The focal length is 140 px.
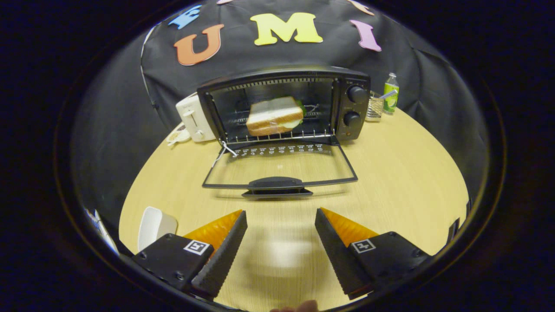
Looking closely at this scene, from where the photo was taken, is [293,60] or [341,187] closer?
[341,187]

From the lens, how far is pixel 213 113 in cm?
25.0

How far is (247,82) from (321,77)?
0.401 feet

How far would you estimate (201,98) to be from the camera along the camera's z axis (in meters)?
0.214

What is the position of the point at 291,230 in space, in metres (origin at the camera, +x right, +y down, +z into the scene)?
(0.015, 0.110, 0.176)

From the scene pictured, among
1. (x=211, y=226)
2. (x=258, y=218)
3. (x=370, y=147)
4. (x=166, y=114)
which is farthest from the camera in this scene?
(x=166, y=114)

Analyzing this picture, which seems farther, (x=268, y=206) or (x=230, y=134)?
(x=230, y=134)

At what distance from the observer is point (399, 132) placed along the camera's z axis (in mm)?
337

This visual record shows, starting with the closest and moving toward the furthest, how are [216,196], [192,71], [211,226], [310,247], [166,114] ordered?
[211,226] < [310,247] < [216,196] < [192,71] < [166,114]

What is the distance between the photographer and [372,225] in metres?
0.156

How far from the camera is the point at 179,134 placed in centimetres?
43.4

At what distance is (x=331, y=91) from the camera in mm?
215

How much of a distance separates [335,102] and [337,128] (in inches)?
2.65

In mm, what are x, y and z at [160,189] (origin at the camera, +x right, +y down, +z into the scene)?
(-318, 84, 268)

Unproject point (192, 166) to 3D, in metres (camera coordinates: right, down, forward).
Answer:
(-0.233, 0.015, 0.323)

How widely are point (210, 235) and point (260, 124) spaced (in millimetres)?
219

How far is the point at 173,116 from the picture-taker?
25.88 inches

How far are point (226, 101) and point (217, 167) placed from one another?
17.1 centimetres

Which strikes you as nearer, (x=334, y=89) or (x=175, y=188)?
(x=334, y=89)

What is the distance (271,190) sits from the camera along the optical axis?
0.213 meters

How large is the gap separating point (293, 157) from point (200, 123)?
0.268 m

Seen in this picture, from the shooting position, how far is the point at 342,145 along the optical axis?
0.317 metres

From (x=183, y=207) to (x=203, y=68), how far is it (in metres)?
0.744
